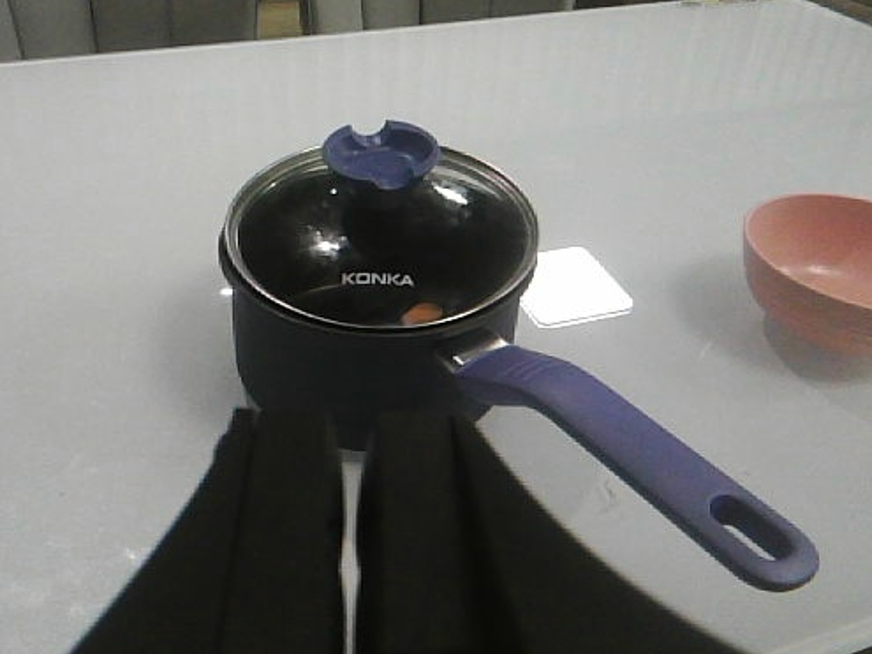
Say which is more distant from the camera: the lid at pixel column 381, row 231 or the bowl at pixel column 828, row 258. The bowl
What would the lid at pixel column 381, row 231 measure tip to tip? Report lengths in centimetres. Roughly 16.6 cm
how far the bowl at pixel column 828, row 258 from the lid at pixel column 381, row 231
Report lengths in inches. Roughly 13.3 in
